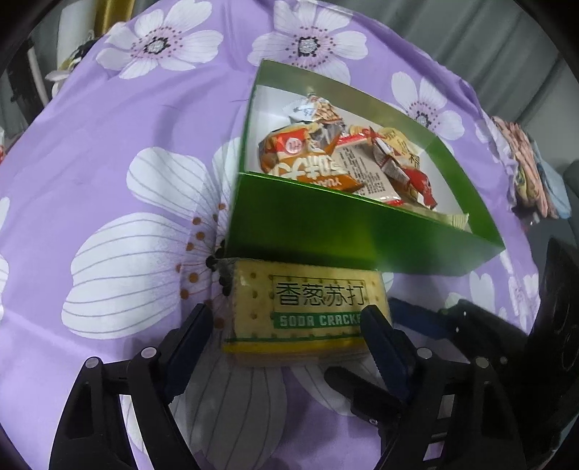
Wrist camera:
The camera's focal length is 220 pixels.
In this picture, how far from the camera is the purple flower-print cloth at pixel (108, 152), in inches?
5.2
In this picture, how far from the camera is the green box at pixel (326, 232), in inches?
4.4
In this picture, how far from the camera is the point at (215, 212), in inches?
5.6
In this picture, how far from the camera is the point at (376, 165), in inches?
6.8
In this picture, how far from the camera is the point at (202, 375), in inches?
3.5
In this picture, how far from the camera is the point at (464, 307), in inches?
4.8
